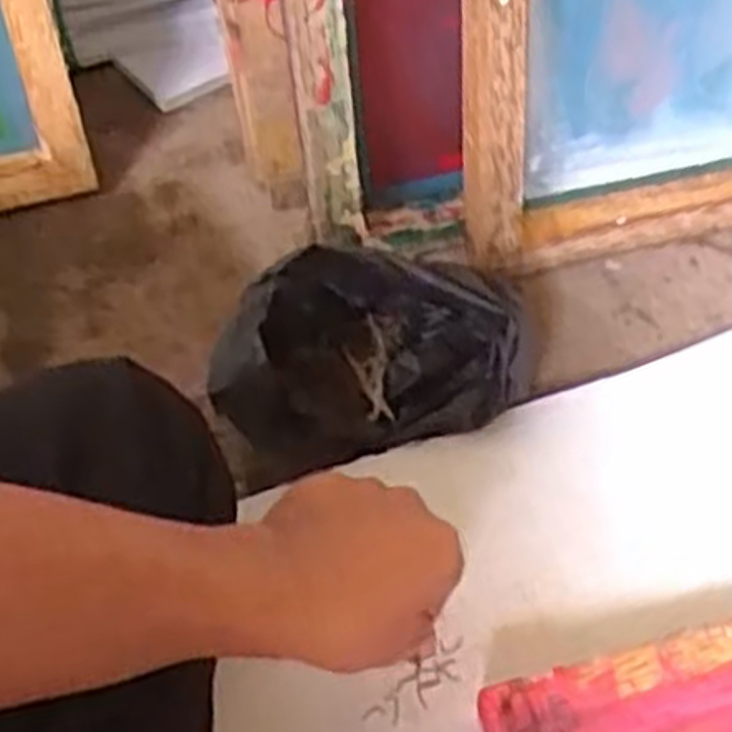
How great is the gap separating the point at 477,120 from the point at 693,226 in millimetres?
217

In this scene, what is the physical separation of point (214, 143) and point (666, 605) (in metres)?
0.513

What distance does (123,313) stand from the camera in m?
0.837

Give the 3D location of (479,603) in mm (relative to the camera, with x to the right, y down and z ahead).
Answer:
(69, 138, 678)

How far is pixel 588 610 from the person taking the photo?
675mm

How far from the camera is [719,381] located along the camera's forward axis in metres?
0.759

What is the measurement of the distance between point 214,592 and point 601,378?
1.213 feet

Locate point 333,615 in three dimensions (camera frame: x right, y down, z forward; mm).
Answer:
(-13, 109, 519)

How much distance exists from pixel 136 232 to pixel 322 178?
0.590 feet

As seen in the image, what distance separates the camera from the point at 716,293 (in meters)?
0.822

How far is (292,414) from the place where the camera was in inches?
28.08

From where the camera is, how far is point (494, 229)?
31.32 inches

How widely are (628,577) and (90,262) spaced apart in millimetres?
462

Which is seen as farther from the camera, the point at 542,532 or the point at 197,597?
the point at 542,532

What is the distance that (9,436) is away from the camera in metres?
0.594

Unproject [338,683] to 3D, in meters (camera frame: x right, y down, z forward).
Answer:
(-0.013, 0.173, 0.653)

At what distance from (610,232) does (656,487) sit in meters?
0.210

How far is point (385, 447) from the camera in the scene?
0.737 metres

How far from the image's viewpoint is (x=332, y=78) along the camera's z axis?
2.331 feet
